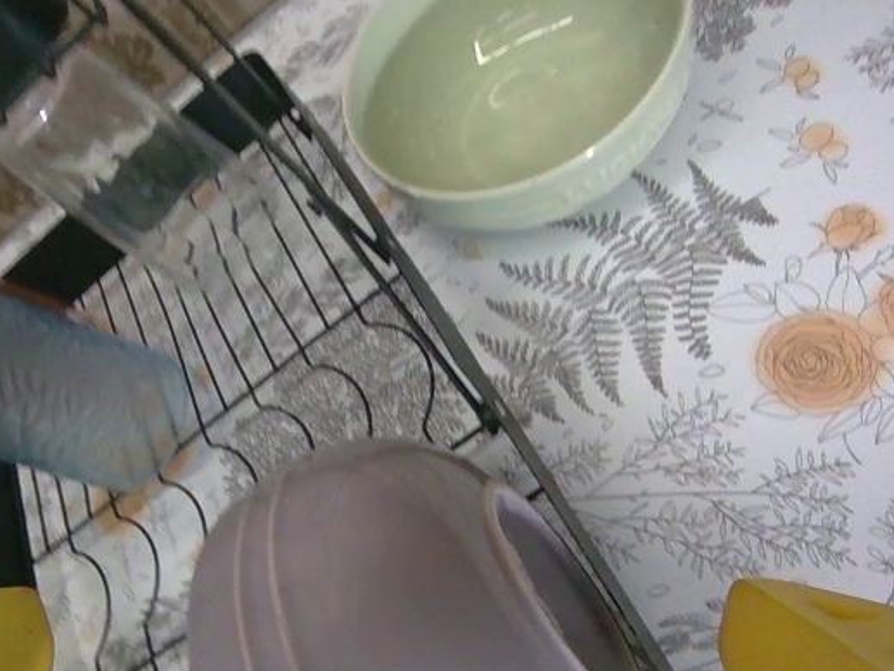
Relative to the photo, should the dish rack @ x=315, y=341 be pushed down or up so it arrives at the cream-green bowl @ x=519, y=73? Answer: Up.
Which side is the cream-green bowl @ x=519, y=73 on compared to the dish rack @ x=315, y=341 in the image, right or left? Answer: Right.
